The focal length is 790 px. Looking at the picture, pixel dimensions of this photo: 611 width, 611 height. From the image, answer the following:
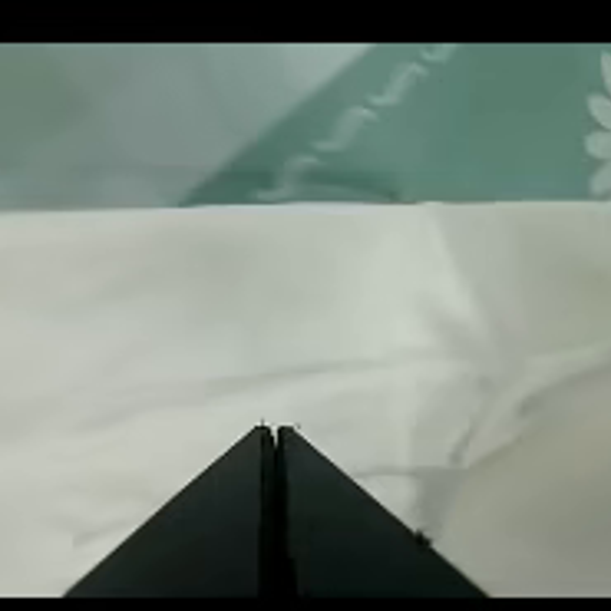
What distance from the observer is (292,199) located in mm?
310

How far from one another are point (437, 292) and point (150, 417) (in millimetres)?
150

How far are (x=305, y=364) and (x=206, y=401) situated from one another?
0.048m

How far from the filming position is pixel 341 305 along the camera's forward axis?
0.338 m

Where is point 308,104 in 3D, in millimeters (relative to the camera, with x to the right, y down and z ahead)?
(1, -77, 305)

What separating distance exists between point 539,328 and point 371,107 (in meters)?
0.163

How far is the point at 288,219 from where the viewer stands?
312 mm

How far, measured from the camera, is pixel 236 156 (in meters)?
0.291

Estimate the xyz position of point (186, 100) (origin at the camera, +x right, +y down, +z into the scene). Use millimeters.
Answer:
(-41, -70, 274)

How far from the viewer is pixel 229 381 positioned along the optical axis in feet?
1.022

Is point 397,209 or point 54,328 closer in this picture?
point 54,328

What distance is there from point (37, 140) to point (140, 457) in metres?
0.120

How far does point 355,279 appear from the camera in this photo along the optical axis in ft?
1.113

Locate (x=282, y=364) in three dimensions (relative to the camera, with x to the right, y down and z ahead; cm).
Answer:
(-1.0, 2.4, 32.5)

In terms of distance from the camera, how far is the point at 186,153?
27.8cm

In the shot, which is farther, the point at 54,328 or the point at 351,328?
the point at 351,328

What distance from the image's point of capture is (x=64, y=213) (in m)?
0.258

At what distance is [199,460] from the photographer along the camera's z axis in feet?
1.014

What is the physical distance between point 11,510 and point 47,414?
0.036m

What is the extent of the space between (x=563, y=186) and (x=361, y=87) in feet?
0.475
